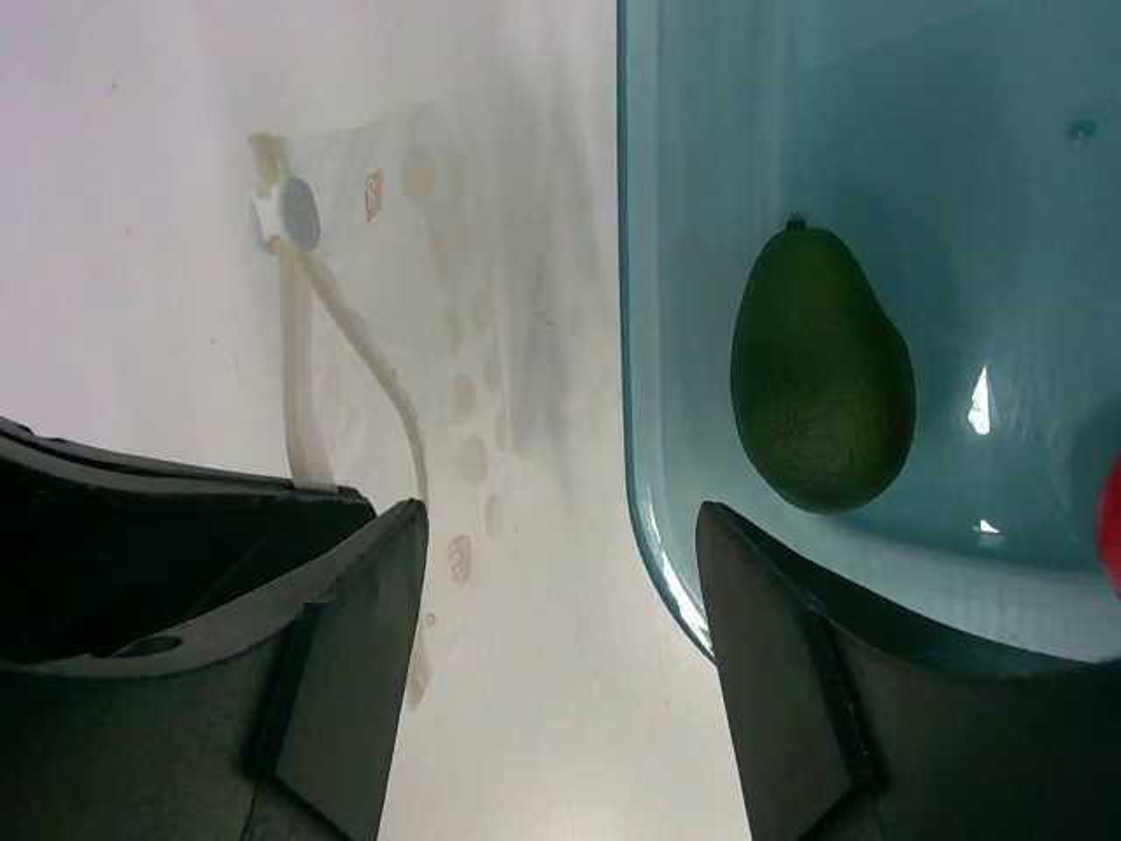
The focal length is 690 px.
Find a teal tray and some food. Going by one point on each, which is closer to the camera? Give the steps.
Teal tray: at (943, 132), depth ≈ 23.7 cm
Food: at (824, 377), depth ≈ 21.5 cm
Compare the depths: 21.5 < 23.7
Closer to the camera: food
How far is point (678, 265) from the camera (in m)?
0.289
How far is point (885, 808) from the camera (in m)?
0.068
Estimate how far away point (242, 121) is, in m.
0.395
